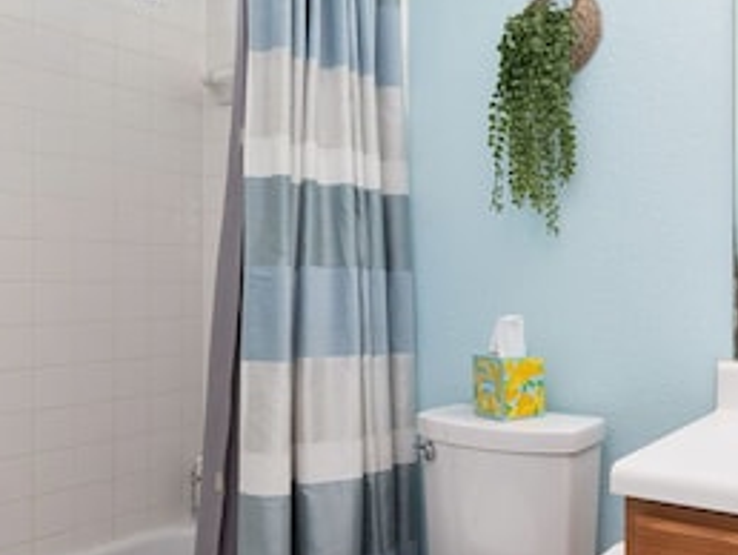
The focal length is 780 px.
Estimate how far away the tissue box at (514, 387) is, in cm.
171.1
